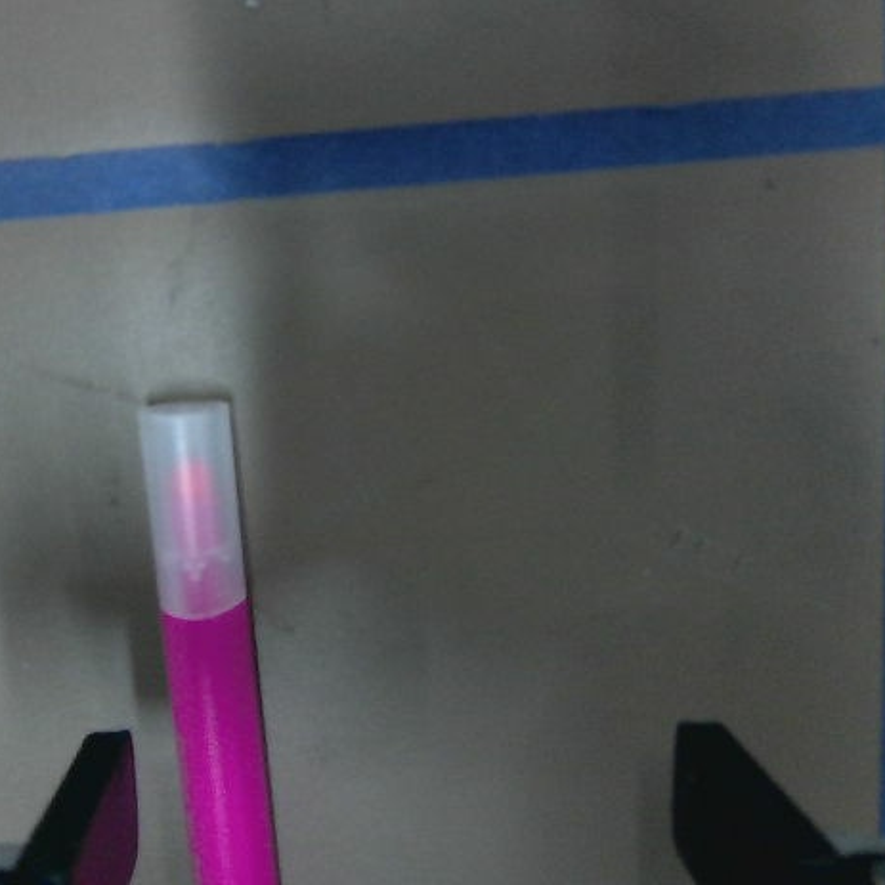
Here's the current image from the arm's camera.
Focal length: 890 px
**How far away does the pen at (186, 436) sit from the point where this was shot, in cm?**
15.4

**teleop check: sideways distance from claw to the pen, in cm? Count right as positive.**
-3.7

